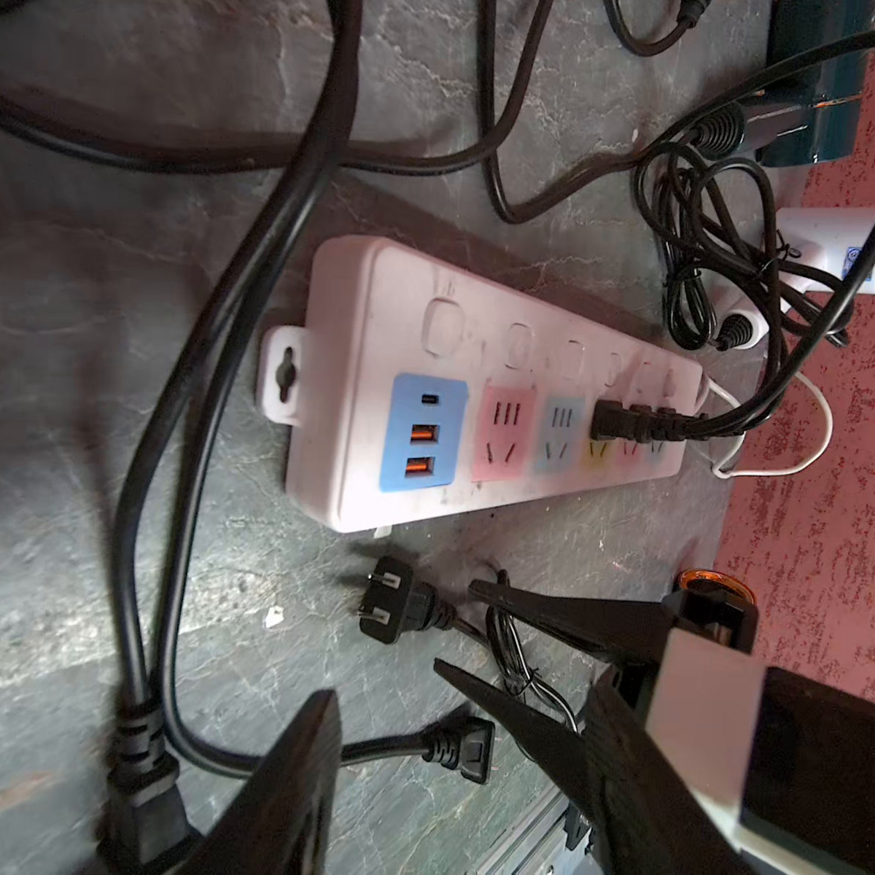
How much reach is still needed along the approach axis to get level with the white power strip located at (488, 394)? No need to be exact.
Answer:
101 mm from the fingertips.
How much more must the gripper move forward for its fingers to be level with the thick-corded plug located at (138, 795)? No need to be exact.
Answer:
Still 10 mm.
sideways and vertical correction to aim the gripper at the white power strip located at (488, 394)? No need to be exact.
Answer:
Move 9 mm to the right and 20 mm up to align with the white power strip located at (488, 394).
You're looking through the wrist camera. How would you move to aim straight at the thick-corded plug located at (138, 795)? No need to be exact.
Answer:
Translate 83 mm to the left and 45 mm down.
